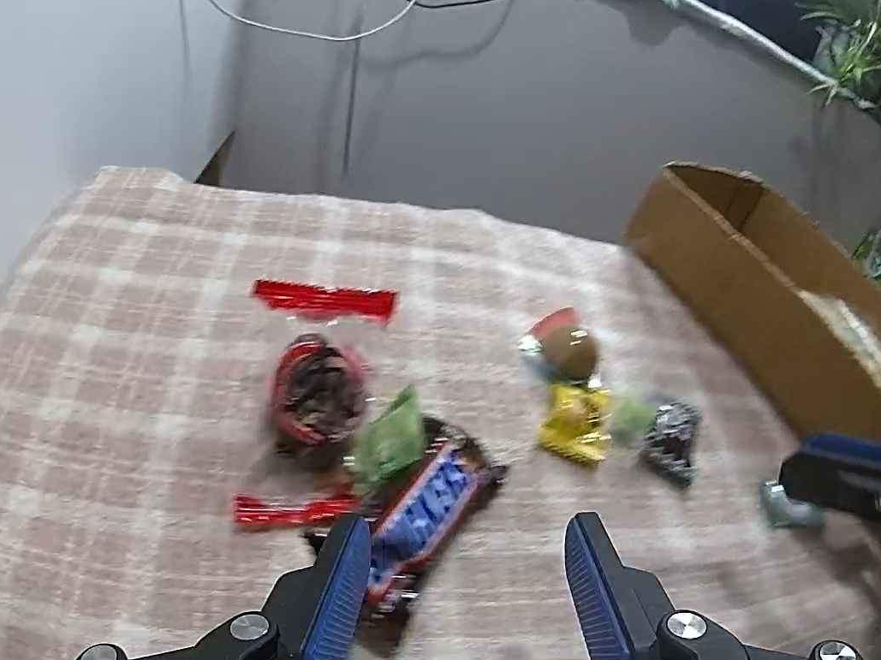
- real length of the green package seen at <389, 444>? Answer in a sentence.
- It comes to about 2.9 centimetres.
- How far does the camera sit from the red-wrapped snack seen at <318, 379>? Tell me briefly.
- 16.0 centimetres or so.
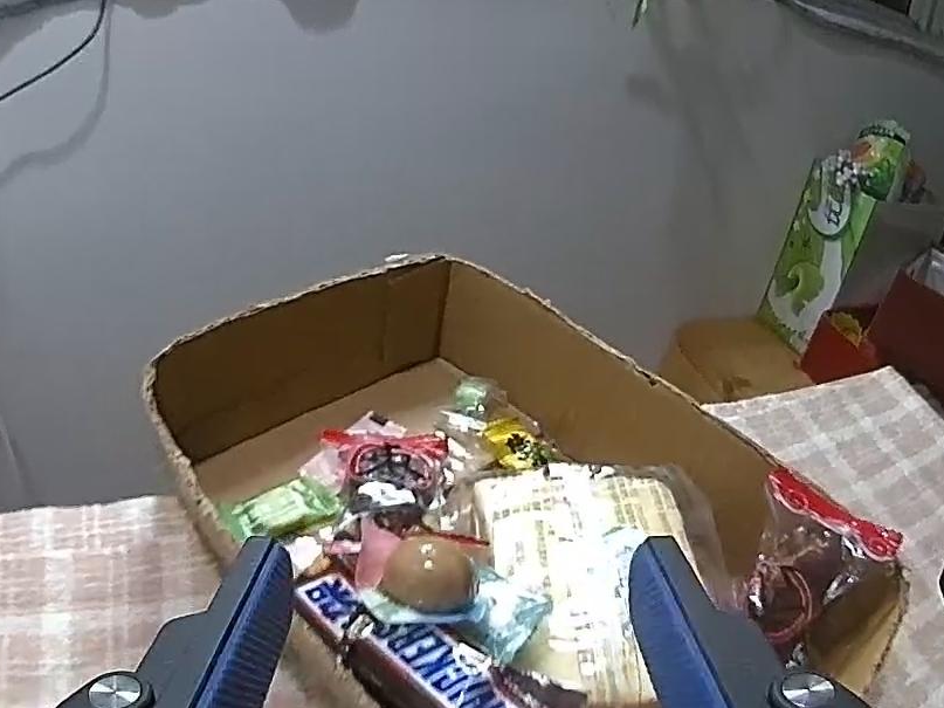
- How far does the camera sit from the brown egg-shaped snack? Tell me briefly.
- 20.1 centimetres or so.
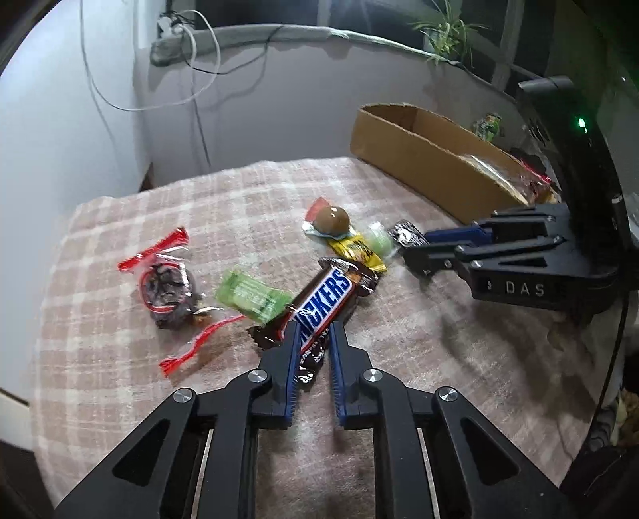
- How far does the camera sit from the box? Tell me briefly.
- 20.3 centimetres or so.
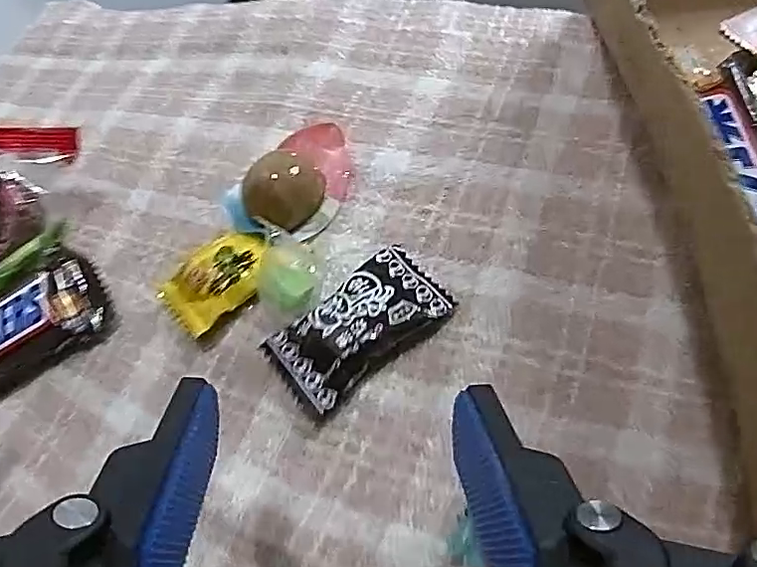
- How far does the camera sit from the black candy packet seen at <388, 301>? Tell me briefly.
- 16.7 centimetres or so.
